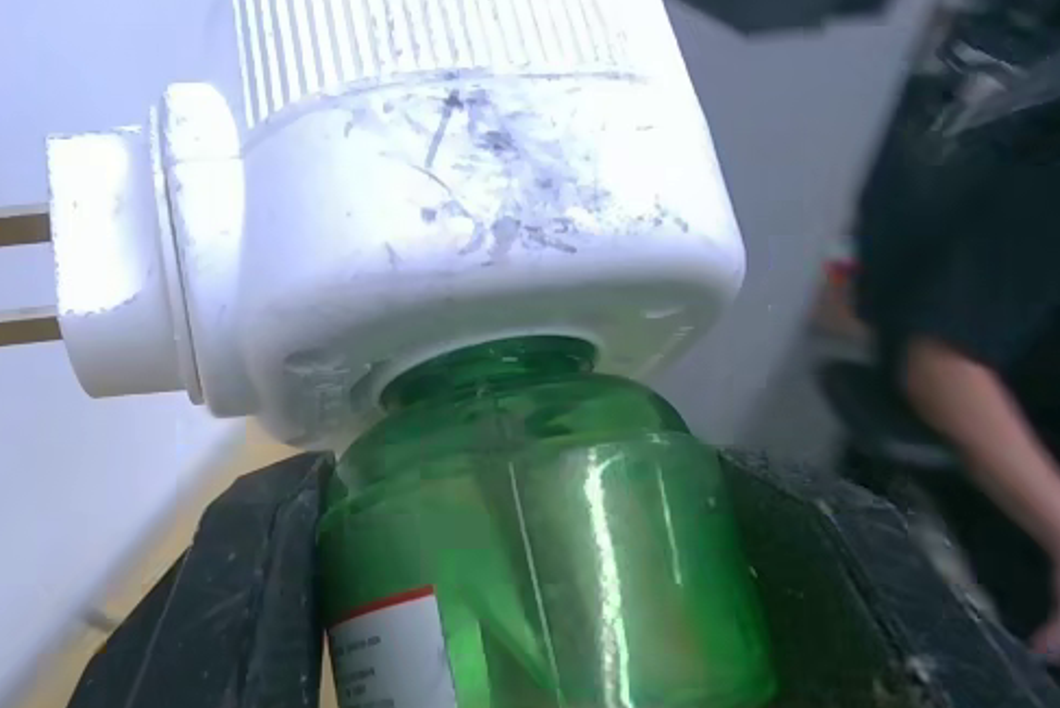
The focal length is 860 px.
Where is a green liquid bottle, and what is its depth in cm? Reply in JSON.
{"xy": [532, 593], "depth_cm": 7.4}
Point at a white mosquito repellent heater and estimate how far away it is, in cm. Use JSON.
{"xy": [455, 171], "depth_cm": 7.8}
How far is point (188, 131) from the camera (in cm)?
8.4
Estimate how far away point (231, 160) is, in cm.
8.4
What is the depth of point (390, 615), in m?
0.077
